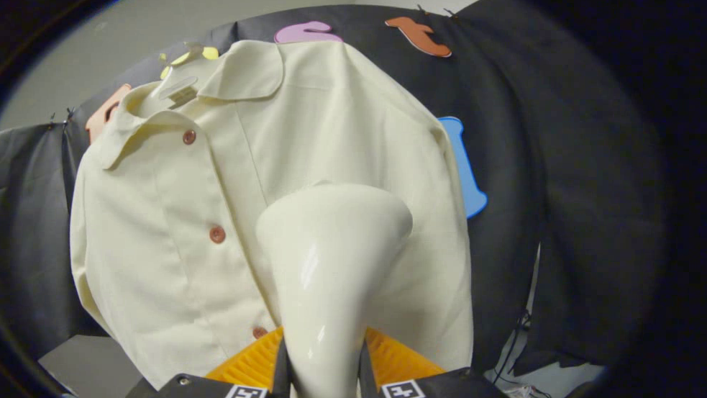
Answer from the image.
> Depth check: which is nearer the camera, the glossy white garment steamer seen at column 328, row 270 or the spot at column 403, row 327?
the glossy white garment steamer seen at column 328, row 270
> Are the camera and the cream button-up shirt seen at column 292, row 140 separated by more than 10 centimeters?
yes
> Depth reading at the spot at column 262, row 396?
4.6 centimeters
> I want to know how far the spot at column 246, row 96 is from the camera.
16.7 centimeters
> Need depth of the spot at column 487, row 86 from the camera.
52.8 centimeters
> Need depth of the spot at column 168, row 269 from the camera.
13.1 centimeters
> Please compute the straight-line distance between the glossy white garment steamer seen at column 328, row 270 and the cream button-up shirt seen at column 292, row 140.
12.1 centimeters
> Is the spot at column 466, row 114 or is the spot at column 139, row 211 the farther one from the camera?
the spot at column 466, row 114
